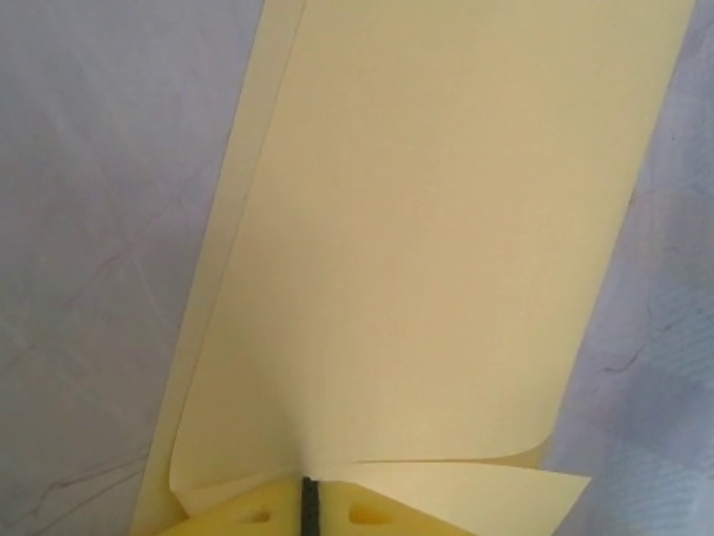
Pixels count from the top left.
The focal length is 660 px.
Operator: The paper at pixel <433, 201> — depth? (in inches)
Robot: 3.9
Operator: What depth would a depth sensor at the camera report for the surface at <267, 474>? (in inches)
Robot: 3.5
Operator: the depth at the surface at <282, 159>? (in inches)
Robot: 3.0
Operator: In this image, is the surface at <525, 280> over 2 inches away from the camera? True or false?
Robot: True.
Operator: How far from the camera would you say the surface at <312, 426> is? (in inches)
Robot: 3.6
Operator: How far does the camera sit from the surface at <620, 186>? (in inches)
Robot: 5.9
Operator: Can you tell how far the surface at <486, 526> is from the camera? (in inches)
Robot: 5.7
